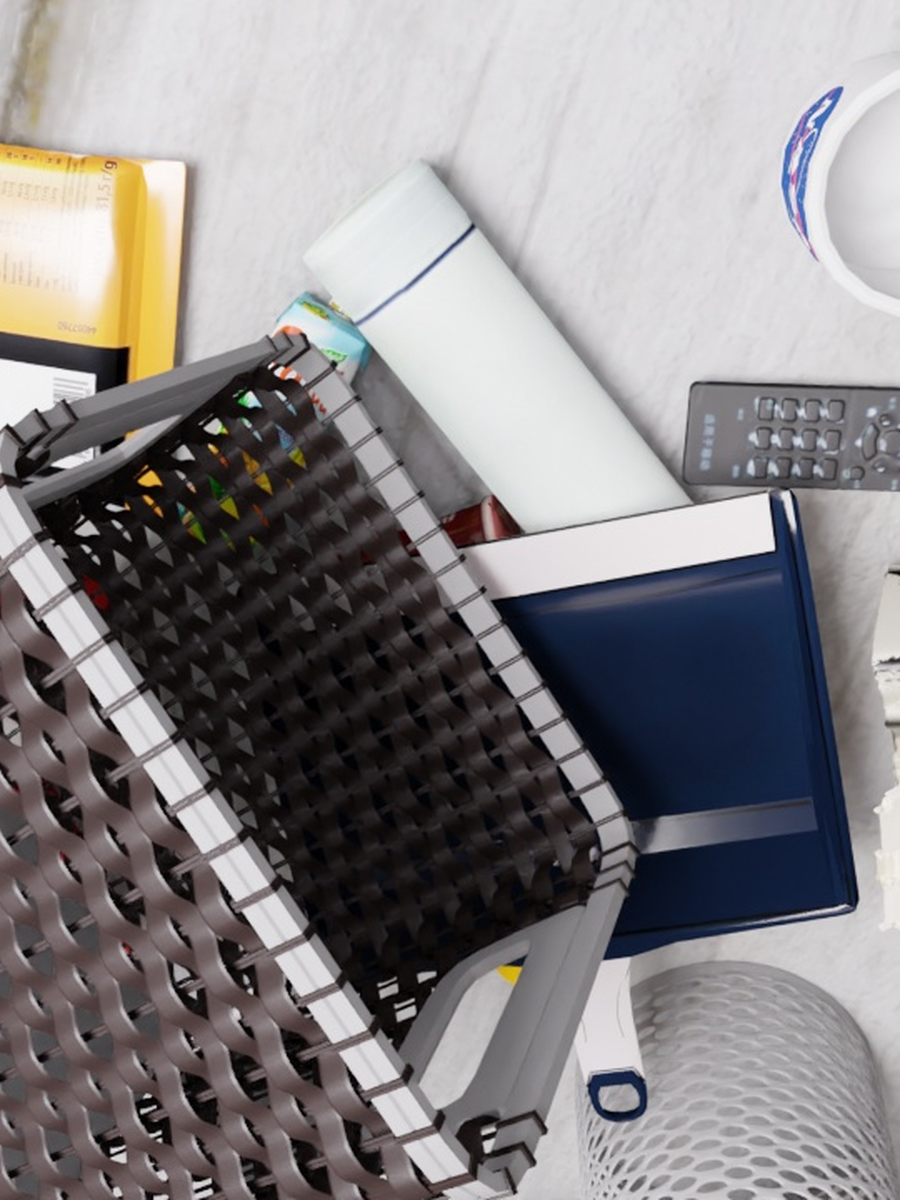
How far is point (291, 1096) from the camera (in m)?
0.757
